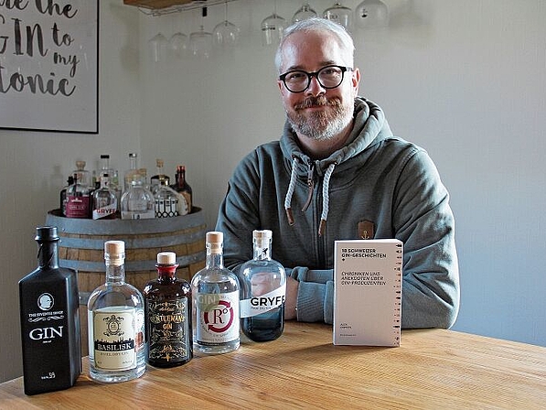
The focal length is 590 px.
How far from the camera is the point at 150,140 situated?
2.64 m

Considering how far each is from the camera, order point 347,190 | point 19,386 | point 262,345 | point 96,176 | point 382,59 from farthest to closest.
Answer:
1. point 96,176
2. point 382,59
3. point 347,190
4. point 262,345
5. point 19,386

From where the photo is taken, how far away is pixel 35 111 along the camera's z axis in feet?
7.15

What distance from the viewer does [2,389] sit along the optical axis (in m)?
0.83

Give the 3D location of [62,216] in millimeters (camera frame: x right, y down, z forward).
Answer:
(-726, 39, 2033)

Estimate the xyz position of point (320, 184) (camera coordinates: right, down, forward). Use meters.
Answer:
(0.11, -0.05, 1.41)

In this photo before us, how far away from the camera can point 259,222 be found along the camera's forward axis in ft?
4.82

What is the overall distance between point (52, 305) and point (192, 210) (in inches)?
56.5

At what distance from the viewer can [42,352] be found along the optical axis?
0.79 meters

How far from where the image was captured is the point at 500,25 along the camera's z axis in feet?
5.88

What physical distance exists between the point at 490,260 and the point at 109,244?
55.0 inches

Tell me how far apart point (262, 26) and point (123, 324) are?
5.04 ft

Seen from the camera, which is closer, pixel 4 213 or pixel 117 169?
pixel 4 213

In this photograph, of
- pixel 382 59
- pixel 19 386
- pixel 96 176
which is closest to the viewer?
pixel 19 386

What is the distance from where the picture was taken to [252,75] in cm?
231

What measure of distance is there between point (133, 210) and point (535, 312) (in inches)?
52.8

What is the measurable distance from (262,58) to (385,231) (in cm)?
116

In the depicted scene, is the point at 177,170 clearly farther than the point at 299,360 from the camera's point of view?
Yes

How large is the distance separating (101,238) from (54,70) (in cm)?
79

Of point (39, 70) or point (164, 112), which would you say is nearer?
point (39, 70)

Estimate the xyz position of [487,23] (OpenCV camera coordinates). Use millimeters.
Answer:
(655, -553, 1810)

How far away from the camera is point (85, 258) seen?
71.6 inches

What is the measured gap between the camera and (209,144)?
8.08ft
